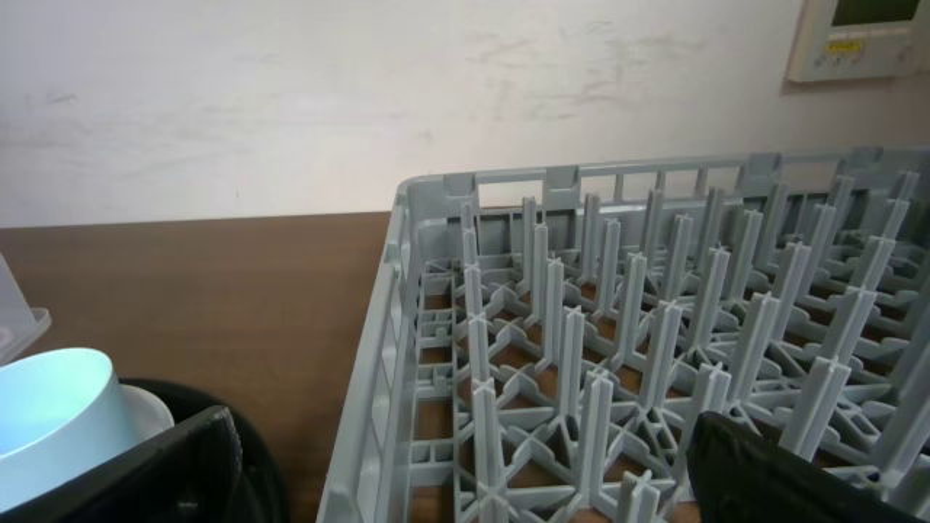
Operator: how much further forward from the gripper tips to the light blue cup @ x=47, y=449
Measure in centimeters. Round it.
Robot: 8 cm
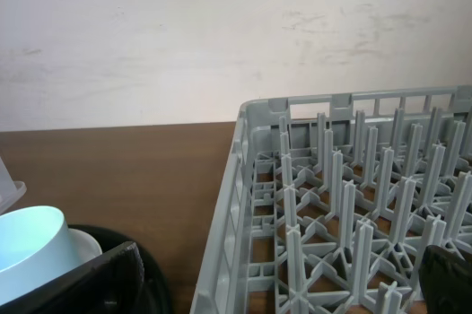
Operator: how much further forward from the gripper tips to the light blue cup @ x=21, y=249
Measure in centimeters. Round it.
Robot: 11 cm
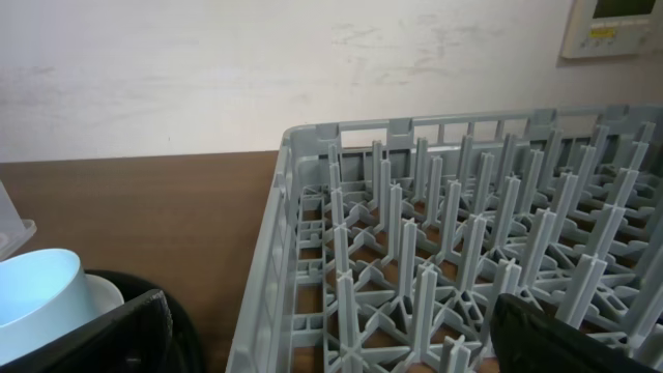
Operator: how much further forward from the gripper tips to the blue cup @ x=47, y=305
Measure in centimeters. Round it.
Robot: 9 cm
